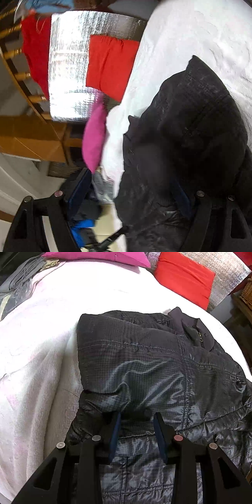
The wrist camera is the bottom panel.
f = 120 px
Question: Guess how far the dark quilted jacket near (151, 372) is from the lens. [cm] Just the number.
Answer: 12.9

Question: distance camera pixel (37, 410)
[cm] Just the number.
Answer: 11.8

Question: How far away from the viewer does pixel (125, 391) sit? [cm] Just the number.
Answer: 11.9

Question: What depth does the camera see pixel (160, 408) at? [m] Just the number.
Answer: 0.127

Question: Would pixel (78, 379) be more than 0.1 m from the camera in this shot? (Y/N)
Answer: Y

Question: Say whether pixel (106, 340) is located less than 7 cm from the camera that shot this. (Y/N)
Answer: N

